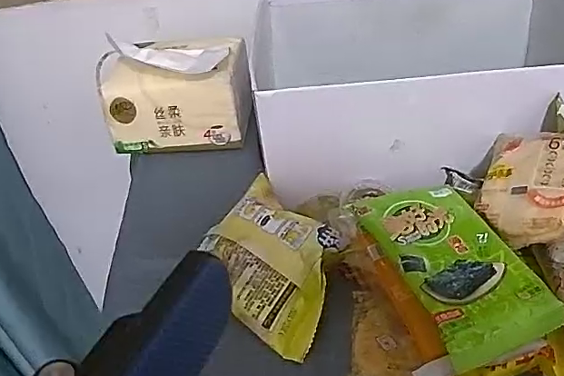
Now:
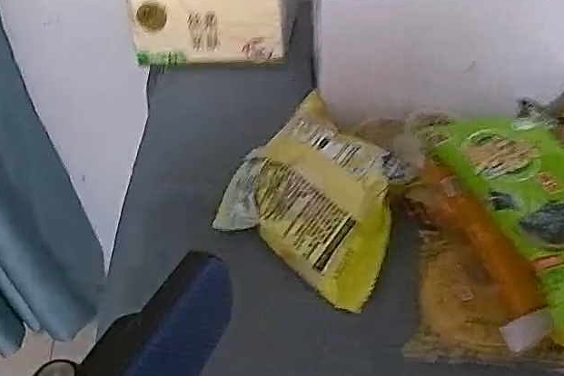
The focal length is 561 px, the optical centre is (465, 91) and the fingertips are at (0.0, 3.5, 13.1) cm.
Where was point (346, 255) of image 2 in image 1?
[289, 315]
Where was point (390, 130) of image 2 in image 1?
[326, 204]
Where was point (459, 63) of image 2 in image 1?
[384, 141]
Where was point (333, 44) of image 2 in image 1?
[271, 135]
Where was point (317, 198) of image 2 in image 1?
[262, 268]
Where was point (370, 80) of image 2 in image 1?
[307, 162]
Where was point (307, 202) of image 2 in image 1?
[253, 271]
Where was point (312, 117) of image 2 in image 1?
[259, 197]
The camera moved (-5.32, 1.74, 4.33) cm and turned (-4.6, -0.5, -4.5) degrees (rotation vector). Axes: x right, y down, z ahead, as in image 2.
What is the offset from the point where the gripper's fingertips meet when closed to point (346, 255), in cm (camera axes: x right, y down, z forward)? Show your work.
Match in image 1: (289, 315)
Lens distortion: too large to triangulate
Depth: about 28.6 cm
Right of the camera: about -6.4 cm
Down from the camera: about 8.8 cm
Offset = (right, down, depth) - fingertips = (-6.4, 8.8, 28.6) - (0.0, 3.5, 13.1) = (-6.4, 5.3, 15.5) cm
Between the fingers? no
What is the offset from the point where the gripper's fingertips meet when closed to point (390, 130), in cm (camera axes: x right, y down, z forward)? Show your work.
Match in image 1: (326, 204)
Lens distortion: too large to triangulate
Depth: about 34.9 cm
Right of the camera = (x - centre x) * depth / focal length = (390 - 465) * 34.9 / 561 = -4.7 cm
Down from the camera = (y - centre y) * depth / focal length = (130 - 91) * 34.9 / 561 = 2.4 cm
Offset = (right, down, depth) - fingertips = (-4.7, 2.4, 34.9) - (0.0, 3.5, 13.1) = (-4.7, -1.1, 21.8) cm
Between the fingers? no
